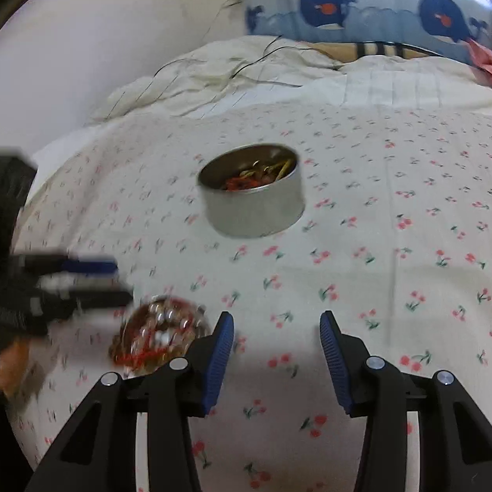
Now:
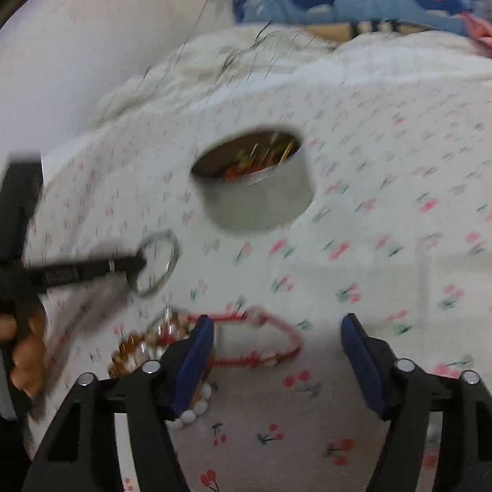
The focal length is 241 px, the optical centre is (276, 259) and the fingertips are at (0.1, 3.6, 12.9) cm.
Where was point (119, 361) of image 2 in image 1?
[120, 344]
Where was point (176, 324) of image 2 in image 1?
[175, 311]
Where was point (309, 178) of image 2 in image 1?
[302, 192]
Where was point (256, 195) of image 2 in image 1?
[254, 206]
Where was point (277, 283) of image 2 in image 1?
[267, 281]
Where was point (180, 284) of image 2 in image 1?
[181, 277]
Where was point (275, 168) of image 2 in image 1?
[272, 183]
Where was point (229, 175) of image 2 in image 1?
[230, 185]
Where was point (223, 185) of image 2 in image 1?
[225, 195]
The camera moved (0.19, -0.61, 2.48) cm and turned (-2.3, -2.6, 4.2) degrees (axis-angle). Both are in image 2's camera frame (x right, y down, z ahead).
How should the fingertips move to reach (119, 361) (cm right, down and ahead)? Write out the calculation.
Same point in image 1: (120, 344)
Lens distortion: too large to triangulate
Depth ≈ 13.9 cm
Right of the camera ≈ -11.7 cm
Down from the camera ≈ 7.6 cm
Offset = (right, down, depth) - fingertips = (-11.7, 7.6, 13.9) - (0.1, 3.6, 12.9) = (-11.8, 4.0, 1.0) cm
Between the fingers? no
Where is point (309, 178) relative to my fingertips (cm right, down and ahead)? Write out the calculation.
Same point in image 1: (302, 192)
Lens distortion: small
With the camera's turn undone = (302, 192) rotated by (2.3, 2.6, -4.2) degrees = (308, 179)
Disparity in x = 308 - 309 = -1 px, too small to triangulate
Depth ≈ 17.8 cm
Right of the camera ≈ 2.5 cm
Down from the camera ≈ -6.3 cm
Offset = (right, down, depth) - fingertips = (2.5, -6.3, 17.8) - (0.1, 3.6, 12.9) = (2.4, -9.9, 4.9) cm
Between the fingers? no
